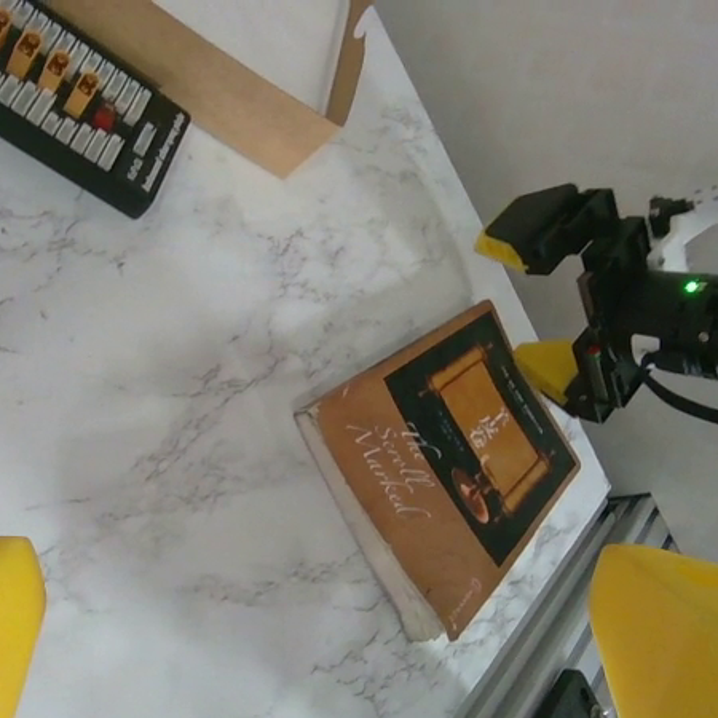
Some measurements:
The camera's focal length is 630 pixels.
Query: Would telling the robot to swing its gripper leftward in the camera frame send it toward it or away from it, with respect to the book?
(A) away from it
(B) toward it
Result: (A) away from it
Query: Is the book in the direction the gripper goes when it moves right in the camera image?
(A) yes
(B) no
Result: (A) yes
